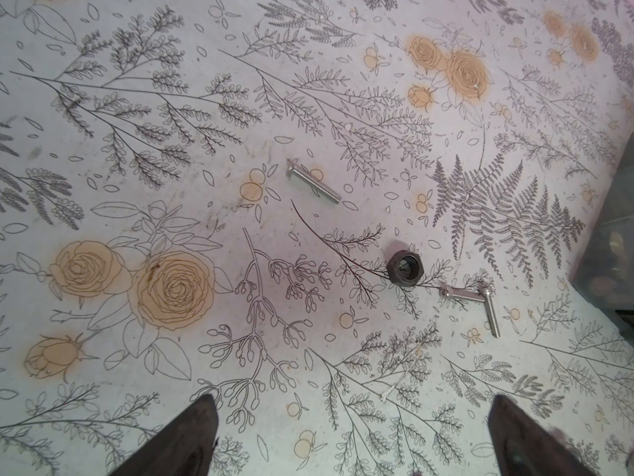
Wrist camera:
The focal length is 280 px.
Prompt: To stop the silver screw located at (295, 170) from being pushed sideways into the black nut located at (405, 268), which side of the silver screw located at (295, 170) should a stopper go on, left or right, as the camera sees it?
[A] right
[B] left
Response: [A] right

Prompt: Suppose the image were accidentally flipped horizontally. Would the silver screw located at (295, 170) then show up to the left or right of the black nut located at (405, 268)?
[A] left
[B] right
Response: [B] right

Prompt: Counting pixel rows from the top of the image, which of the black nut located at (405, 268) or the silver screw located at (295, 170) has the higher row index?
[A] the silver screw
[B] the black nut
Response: [B] the black nut

